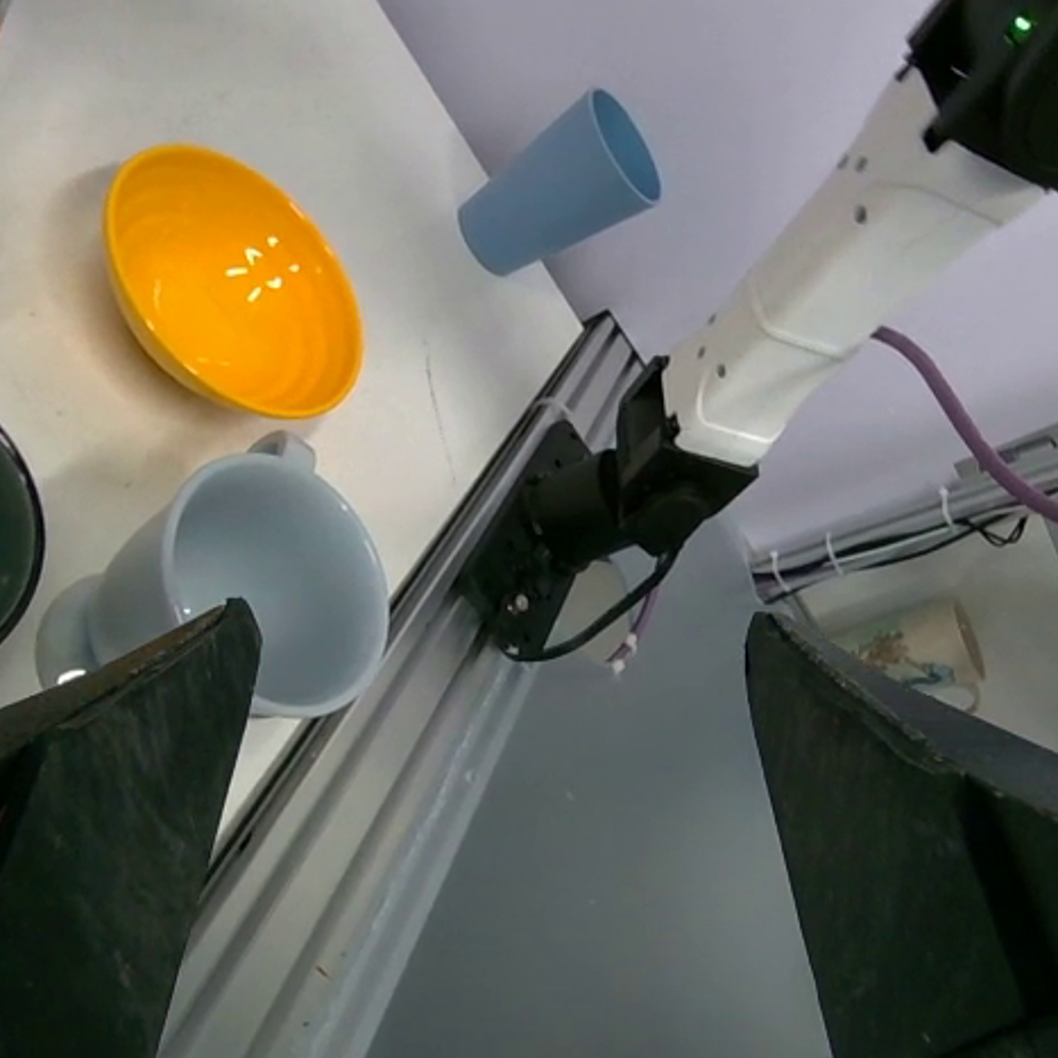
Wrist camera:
A sideways reach starts at the pale grey-blue mug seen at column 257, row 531 and ends at the blue cup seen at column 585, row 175. Which image direction is that, left or right?
A. right B. left
Answer: A
Two claims: the pale grey-blue mug is to the left of the blue cup, or the pale grey-blue mug is to the right of the blue cup, from the camera's view. Which direction appears in the false claim: right or left?
A. right B. left
Answer: A
Dragging both straight at the camera, does the pale grey-blue mug reach it before the blue cup?
A. yes B. no
Answer: A
If the photo were rotated a quarter turn counterclockwise, would the orange bowl seen at column 232, row 288 end up nearer the top or bottom?
A. bottom B. top
Answer: A
Does the pale grey-blue mug miss out on being the less distant of it and the blue cup from the lens?
A. yes B. no
Answer: B
